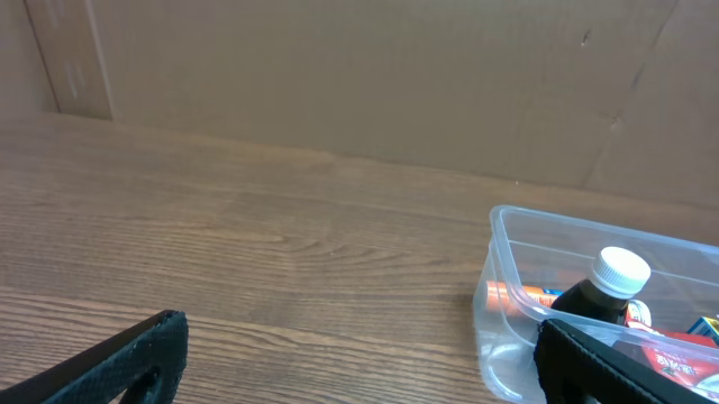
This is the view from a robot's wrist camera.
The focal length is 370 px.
depth to the spot at pixel (303, 74) (millimetres) ... 549
the spot at pixel (111, 285) distance to camera (millimetres) ... 310
depth to the spot at pixel (193, 44) (millimetres) ... 534
